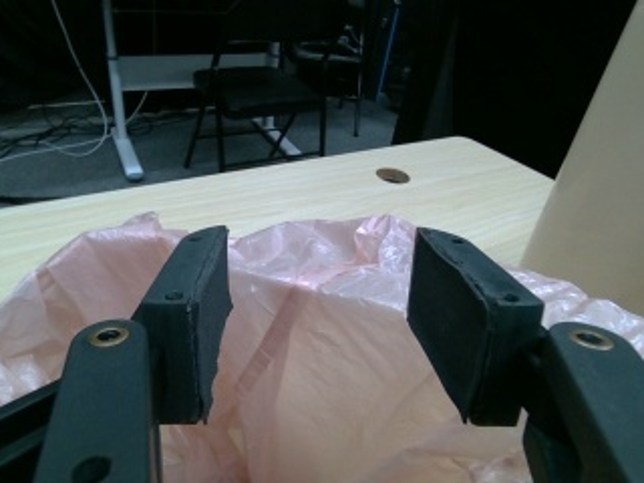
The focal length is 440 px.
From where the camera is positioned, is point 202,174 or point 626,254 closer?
point 626,254

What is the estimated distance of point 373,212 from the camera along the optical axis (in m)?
0.552

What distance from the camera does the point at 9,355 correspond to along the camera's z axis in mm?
160

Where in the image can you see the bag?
[310,341]

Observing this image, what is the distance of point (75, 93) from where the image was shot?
1994 millimetres

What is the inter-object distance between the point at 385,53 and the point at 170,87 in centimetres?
119.8

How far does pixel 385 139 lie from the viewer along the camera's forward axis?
2.403 meters

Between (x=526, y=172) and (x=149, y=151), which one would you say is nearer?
(x=526, y=172)

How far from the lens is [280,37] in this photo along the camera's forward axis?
4.588 feet

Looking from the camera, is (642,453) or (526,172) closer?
(642,453)

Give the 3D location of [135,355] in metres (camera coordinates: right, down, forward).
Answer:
(-0.028, 0.017, 0.062)

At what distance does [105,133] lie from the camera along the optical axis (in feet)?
6.613

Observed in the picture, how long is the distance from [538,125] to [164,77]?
1534 mm

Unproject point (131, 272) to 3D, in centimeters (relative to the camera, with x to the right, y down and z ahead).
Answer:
(-8.0, 1.3, 17.7)

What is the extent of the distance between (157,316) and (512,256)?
0.511m

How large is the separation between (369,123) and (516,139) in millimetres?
1162

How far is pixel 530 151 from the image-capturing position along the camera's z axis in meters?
1.508

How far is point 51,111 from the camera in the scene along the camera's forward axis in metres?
1.988
